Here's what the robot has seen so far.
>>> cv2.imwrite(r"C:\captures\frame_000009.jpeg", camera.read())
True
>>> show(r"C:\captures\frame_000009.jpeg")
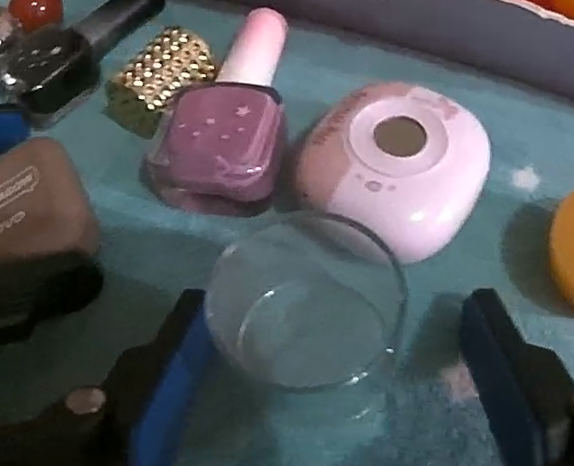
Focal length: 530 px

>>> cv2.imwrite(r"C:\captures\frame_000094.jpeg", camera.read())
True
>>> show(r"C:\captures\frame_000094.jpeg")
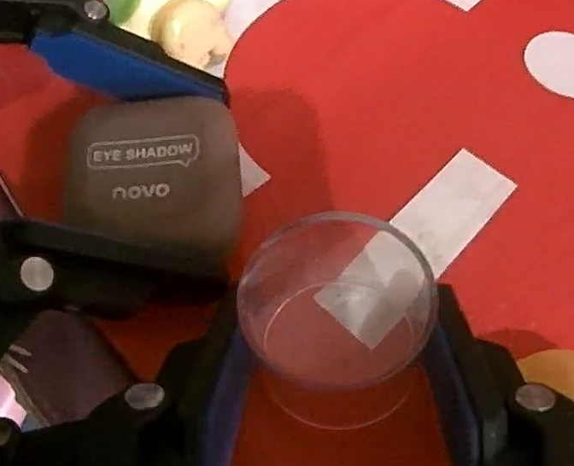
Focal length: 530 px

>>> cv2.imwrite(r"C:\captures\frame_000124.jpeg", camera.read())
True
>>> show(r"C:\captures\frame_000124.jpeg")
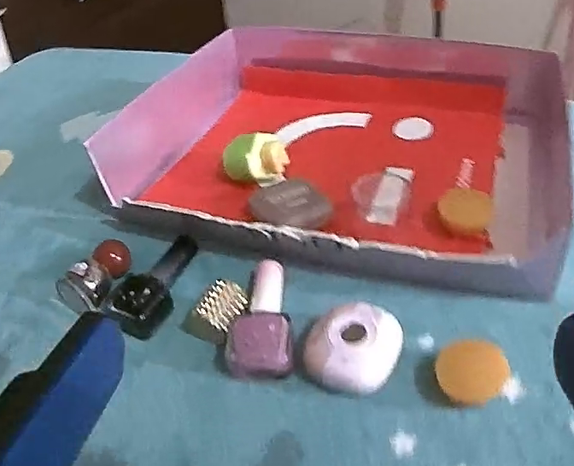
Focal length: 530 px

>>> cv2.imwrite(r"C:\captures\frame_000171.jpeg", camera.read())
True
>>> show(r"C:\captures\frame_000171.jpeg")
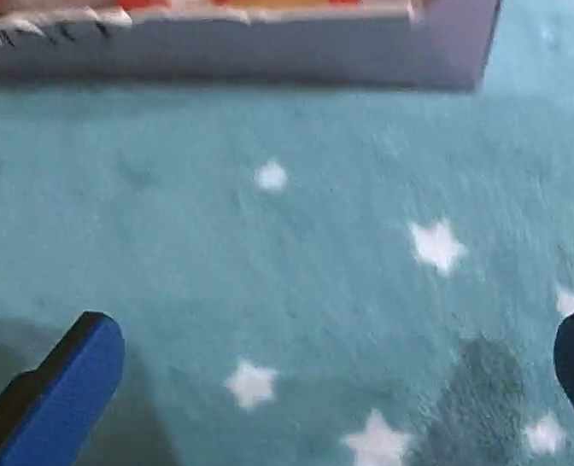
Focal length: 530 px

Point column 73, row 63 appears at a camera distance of 0.175 m.
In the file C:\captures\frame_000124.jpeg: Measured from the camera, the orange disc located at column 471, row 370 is 0.243 m away.
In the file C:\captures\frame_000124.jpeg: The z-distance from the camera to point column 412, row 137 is 0.423 m.
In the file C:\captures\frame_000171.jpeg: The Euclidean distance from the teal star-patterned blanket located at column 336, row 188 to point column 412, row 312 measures 0.045 m.
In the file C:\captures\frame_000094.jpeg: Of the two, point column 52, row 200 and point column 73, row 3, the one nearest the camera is point column 73, row 3.
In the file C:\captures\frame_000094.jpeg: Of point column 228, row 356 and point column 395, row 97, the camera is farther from point column 395, row 97.
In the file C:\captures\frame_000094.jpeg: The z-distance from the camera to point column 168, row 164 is 0.129 m.
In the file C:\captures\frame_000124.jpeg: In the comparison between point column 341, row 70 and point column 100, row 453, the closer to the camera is point column 100, row 453.
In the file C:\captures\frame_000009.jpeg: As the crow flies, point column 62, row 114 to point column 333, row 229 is 0.125 m.
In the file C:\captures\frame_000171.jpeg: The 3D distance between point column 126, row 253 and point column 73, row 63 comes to 0.079 m.
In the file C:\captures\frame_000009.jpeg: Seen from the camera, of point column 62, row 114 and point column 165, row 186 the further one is point column 62, row 114.
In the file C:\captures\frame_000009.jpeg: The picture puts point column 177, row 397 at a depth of 0.091 m.
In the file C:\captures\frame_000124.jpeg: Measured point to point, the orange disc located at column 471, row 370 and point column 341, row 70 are 0.320 m apart.
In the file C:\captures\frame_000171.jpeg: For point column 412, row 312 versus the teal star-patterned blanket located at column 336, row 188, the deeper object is the teal star-patterned blanket located at column 336, row 188.
